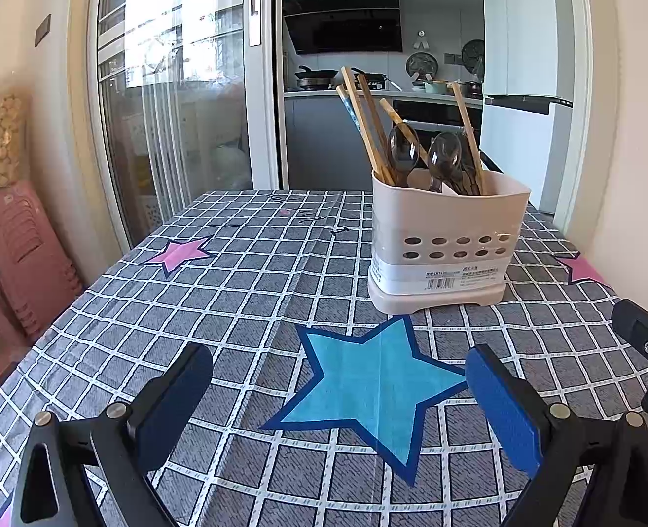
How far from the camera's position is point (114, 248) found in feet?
3.21

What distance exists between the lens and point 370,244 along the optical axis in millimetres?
425

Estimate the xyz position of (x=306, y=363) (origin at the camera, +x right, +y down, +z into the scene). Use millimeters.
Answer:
(-15, 85, 249)

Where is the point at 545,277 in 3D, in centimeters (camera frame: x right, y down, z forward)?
(29.6, 2.0, 32.9)

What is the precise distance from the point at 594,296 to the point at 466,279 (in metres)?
0.21

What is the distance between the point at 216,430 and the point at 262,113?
0.60m

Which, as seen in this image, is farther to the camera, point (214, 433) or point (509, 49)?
point (509, 49)

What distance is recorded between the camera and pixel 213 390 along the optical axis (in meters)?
0.22

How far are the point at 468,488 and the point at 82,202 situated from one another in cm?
128.2

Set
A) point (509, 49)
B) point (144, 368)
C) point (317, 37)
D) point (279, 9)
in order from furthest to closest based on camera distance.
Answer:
point (317, 37)
point (509, 49)
point (279, 9)
point (144, 368)

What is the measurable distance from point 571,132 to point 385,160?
1.503 ft

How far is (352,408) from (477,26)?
103.51 inches

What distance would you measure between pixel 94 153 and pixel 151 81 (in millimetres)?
376

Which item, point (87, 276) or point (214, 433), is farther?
point (87, 276)

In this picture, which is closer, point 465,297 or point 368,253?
point 465,297

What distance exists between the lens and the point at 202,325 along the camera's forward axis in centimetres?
29.1

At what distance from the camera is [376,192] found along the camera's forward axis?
0.26 metres

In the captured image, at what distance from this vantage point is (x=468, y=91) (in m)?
1.74

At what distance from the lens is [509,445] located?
0.199 ft

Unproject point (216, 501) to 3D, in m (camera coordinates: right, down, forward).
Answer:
(-0.071, 0.153, 0.142)

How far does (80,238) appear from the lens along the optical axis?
0.97m

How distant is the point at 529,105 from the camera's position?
60.4 cm

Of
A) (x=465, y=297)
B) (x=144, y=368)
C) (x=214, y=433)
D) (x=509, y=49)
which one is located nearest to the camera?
(x=214, y=433)
